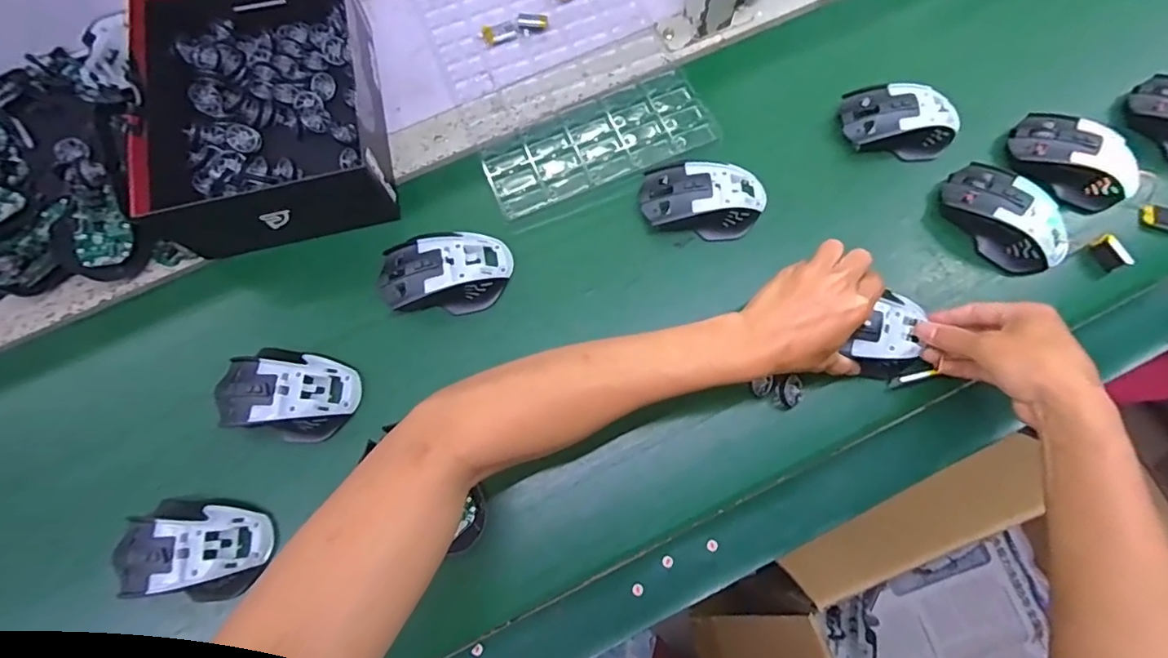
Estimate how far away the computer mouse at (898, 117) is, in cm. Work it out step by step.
Edge pixels: (838, 121), (960, 121)
Actual size ≈ 11.9 cm
Apparent size = 960 - 838 = 122 px
Focal length ≈ 560 px
Depth = focal length * actual size / apparent size = 560 * 11.9 / 122 = 54.6 cm
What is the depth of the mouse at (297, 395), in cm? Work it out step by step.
Edge pixels: (221, 378), (357, 409)
Actual size ≈ 11.7 cm
Apparent size = sqrt((357 - 221)^2 + (409 - 378)^2) = 139 px
Depth = focal length * actual size / apparent size = 560 * 11.7 / 139 = 47.1 cm
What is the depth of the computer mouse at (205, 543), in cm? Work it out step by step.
Edge pixels: (115, 546), (275, 550)
Actual size ≈ 12.4 cm
Apparent size = sqrt((275 - 115)^2 + (550 - 546)^2) = 160 px
Depth = focal length * actual size / apparent size = 560 * 12.4 / 160 = 43.4 cm
